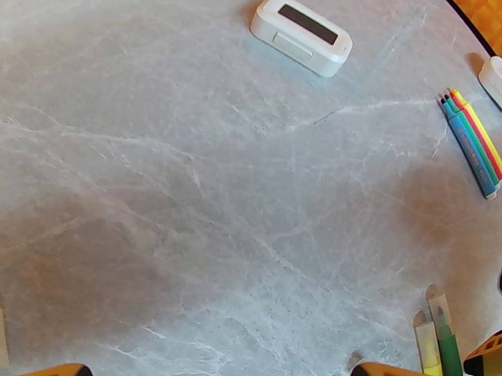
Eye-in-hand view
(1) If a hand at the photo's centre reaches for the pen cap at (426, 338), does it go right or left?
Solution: right
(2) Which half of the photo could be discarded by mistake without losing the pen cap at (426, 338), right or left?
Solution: left
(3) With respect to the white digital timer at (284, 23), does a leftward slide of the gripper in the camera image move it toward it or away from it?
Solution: away from it
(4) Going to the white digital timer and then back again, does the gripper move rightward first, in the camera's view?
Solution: yes
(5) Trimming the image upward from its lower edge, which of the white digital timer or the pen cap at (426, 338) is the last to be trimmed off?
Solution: the white digital timer
